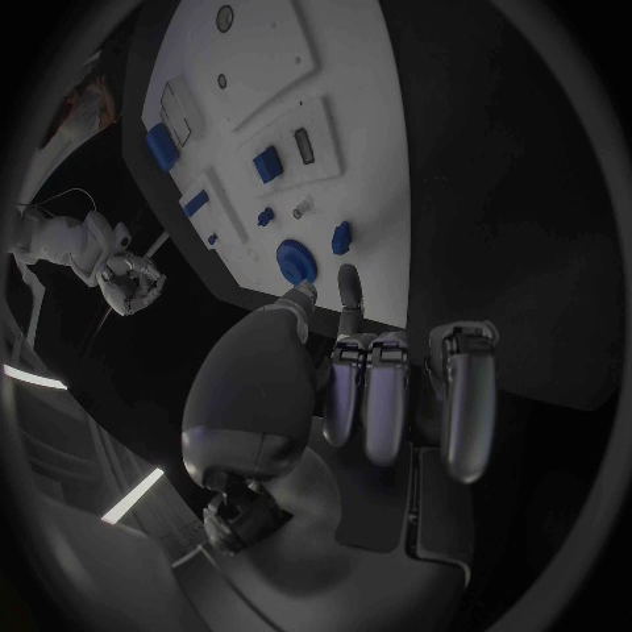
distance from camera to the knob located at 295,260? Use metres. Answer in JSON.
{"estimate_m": 0.229}
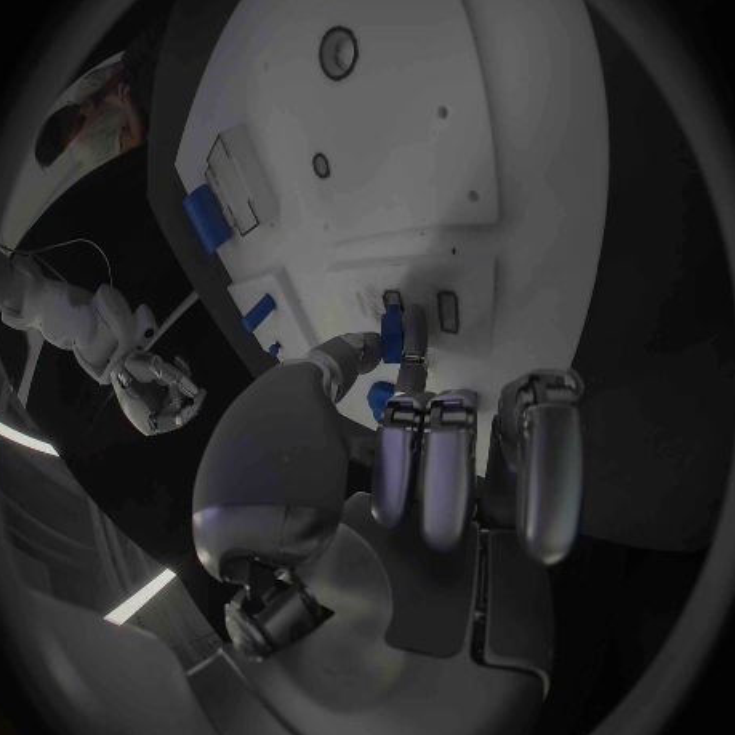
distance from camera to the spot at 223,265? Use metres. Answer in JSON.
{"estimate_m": 0.297}
